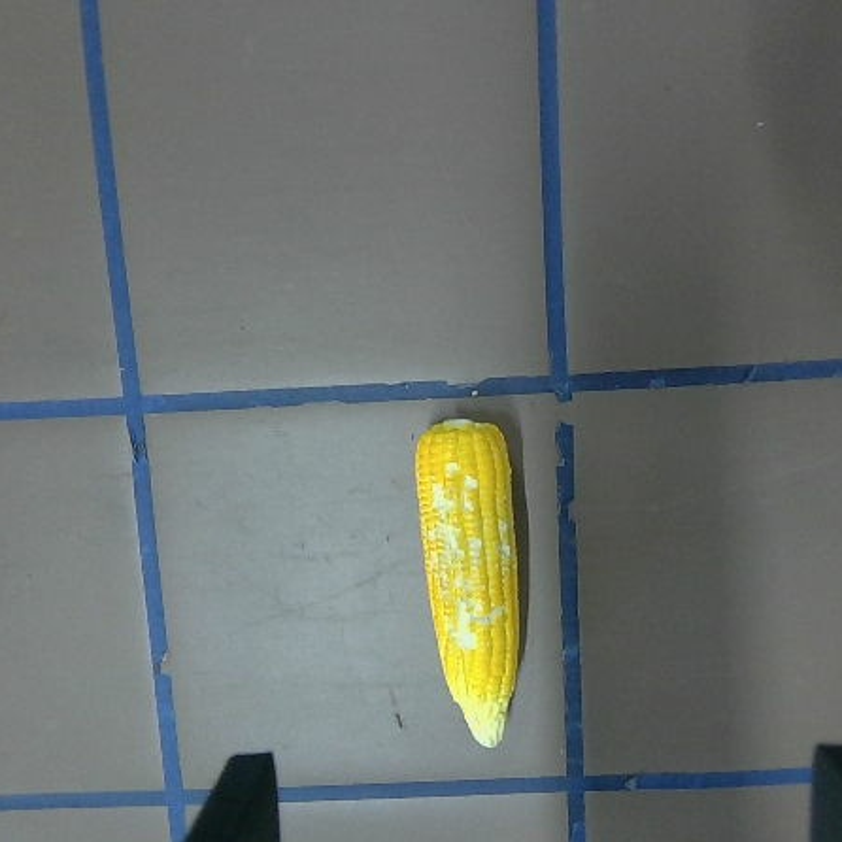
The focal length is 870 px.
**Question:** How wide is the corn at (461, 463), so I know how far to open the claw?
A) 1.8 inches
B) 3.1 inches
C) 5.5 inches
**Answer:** A) 1.8 inches

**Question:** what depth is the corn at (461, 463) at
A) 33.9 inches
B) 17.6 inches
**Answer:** B) 17.6 inches

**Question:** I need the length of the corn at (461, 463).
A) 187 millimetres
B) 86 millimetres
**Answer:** A) 187 millimetres

